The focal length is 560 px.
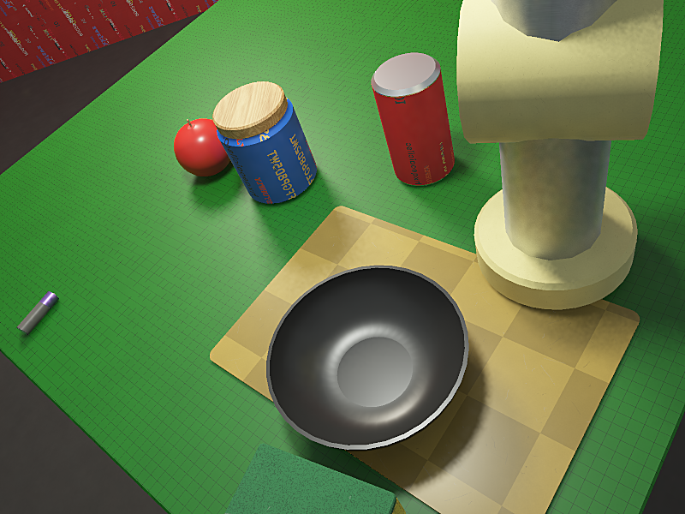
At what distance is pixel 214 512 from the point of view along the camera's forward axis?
1.419ft

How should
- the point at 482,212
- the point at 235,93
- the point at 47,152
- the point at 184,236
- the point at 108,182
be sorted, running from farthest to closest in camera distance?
the point at 47,152
the point at 108,182
the point at 184,236
the point at 235,93
the point at 482,212

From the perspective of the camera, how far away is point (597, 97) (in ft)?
1.033

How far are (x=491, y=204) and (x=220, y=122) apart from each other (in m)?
0.283

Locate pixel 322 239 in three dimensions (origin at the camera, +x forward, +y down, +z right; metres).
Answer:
(0.582, -0.018, -0.021)

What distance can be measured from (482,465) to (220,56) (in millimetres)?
755

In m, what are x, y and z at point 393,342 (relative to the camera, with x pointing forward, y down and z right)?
(0.478, 0.073, 0.043)

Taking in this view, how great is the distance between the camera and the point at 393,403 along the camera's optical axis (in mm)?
443

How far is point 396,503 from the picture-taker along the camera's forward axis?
14.56 inches

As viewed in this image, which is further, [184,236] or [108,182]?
[108,182]

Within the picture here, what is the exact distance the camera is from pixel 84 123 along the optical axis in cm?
88.6

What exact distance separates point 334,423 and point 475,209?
0.254m

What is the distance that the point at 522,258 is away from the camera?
459 millimetres

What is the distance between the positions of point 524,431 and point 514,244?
150 millimetres

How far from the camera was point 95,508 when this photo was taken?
130.0 centimetres

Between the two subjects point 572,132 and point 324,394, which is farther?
point 324,394

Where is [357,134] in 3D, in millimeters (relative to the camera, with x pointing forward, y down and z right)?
(683, -150, 18)

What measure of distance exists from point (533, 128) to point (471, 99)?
0.043 metres

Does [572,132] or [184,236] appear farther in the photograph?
[184,236]

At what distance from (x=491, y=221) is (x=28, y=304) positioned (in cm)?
52.4

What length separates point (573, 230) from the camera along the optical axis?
0.422 m

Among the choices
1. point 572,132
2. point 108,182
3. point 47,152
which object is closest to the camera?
point 572,132

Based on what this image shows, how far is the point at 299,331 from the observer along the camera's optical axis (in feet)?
1.592
